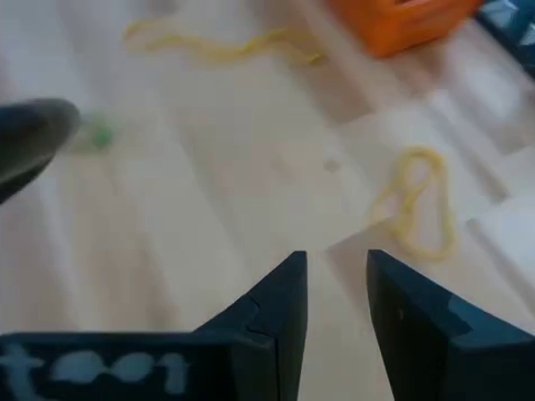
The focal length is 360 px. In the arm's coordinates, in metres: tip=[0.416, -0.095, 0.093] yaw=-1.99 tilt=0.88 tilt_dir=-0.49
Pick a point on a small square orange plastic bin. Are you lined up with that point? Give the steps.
Small square orange plastic bin: pixel (396, 23)
Going straight down, the gripper lands at: (312, 331)
Error right in the picture ≈ 0.053 m
Error up in the picture ≈ 0.192 m
Picture right, in the arm's axes = (cos(yaw), sin(yaw)) = (cos(-1.99), sin(-1.99)) = (-0.407, -0.913)
Picture up, in the arm's axes = (-sin(yaw), cos(yaw)) = (0.913, -0.407)
Move = error right · picture right + error up · picture up = 0.053 · (-0.407, -0.913) + 0.192 · (0.913, -0.407) = (0.154, -0.127) m
New position = tip + move = (0.416, -0.095) + (0.154, -0.127) = (0.570, -0.222) m
Distance to move = √(0.154² + (-0.127)²) = 0.200 m
Lined up (within 0.02 m)? 0.200 ≥ 0.02, so no
